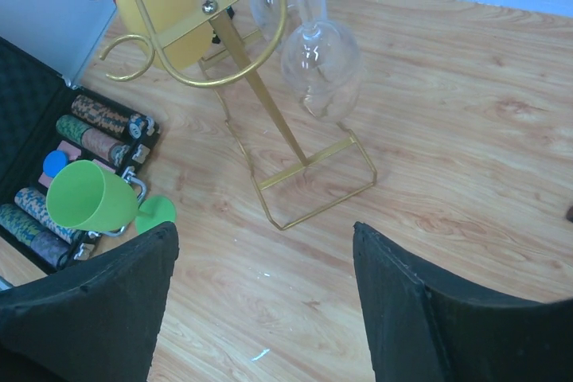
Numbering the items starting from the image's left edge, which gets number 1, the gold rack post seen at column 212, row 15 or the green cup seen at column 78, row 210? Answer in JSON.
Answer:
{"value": "the green cup"}
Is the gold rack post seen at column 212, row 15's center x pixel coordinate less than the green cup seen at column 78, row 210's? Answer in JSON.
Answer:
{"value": "no"}
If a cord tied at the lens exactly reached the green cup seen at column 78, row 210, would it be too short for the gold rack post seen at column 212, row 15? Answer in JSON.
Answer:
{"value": "no"}
